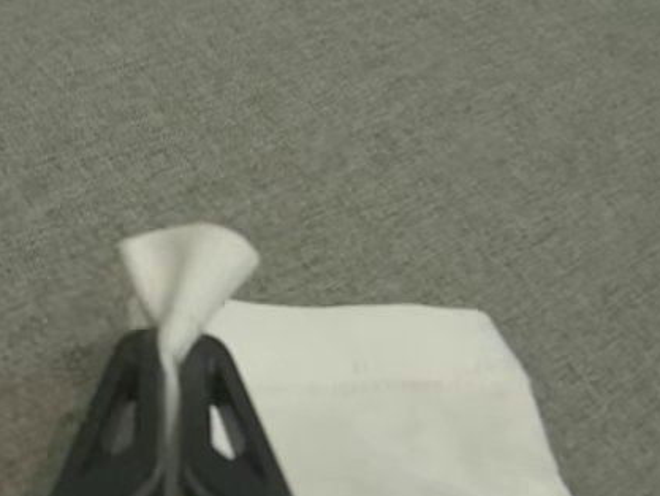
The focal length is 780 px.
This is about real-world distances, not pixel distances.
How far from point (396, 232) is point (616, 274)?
5.2 centimetres

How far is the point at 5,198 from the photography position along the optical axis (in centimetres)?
14.3

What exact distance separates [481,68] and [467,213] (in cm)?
4.4

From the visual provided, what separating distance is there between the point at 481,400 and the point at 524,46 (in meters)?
0.100

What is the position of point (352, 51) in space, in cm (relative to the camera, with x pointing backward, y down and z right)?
(-19.5, -4.6, 0.4)

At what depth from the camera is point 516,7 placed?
0.225 meters

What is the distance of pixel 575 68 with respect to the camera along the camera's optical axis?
220 millimetres

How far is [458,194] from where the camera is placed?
184 millimetres

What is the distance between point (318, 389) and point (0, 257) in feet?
0.219

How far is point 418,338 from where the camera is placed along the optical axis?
162 millimetres

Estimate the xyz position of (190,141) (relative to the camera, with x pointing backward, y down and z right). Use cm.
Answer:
(-16.4, -2.3, -2.9)

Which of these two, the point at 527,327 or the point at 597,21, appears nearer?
the point at 527,327

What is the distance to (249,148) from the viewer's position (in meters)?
0.169

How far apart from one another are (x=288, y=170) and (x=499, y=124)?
0.058 m

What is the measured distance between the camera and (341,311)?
0.160 metres

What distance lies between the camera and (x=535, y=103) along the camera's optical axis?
8.18 inches

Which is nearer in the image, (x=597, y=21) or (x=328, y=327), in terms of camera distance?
(x=328, y=327)

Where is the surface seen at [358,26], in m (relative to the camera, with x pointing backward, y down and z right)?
(-0.200, -0.054, 0.006)

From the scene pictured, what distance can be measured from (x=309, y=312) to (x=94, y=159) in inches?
2.11

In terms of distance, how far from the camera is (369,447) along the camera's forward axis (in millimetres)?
152
